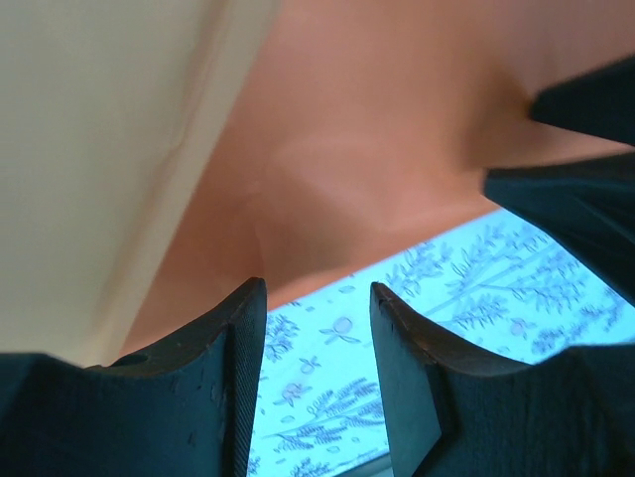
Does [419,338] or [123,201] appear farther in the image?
[123,201]

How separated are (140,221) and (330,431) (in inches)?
5.77

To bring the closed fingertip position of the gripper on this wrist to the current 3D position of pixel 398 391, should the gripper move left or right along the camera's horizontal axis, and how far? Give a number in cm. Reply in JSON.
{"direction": "right", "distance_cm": 2.0}

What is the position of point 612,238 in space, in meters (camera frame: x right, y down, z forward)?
(0.097, 0.000, 0.125)

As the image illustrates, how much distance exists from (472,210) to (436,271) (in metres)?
0.035

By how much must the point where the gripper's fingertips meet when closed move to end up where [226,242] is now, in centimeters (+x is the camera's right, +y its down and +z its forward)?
(-3.7, -1.7, 1.2)

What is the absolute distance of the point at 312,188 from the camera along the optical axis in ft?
0.526

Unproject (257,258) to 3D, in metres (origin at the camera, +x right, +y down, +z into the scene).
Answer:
(-0.024, 0.008, 0.167)

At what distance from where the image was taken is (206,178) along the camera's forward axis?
0.151 metres

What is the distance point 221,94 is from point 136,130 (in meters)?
0.034

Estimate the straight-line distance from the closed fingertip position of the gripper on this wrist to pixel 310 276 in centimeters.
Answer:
2.7

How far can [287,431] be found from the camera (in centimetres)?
20.1

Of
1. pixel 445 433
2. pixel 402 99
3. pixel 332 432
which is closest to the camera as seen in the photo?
pixel 445 433

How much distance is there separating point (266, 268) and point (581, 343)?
0.207 meters

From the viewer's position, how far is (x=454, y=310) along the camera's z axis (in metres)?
0.205

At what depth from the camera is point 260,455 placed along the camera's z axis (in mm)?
201

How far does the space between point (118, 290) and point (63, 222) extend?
0.033 meters

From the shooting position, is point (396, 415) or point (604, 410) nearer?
point (604, 410)

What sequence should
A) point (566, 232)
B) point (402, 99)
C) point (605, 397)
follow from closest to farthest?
1. point (605, 397)
2. point (566, 232)
3. point (402, 99)

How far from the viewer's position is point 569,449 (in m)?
0.037

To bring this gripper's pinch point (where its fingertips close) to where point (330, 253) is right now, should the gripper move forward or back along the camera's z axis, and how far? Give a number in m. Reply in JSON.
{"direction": "forward", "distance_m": 0.026}

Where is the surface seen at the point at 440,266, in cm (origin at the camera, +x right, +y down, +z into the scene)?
(6.3, 1.4, 19.3)

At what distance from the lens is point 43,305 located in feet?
0.493

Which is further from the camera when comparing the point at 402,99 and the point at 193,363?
the point at 402,99

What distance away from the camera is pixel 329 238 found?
17.2 cm

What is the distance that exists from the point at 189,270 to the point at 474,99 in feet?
0.466

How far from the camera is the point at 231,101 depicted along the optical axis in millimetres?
145
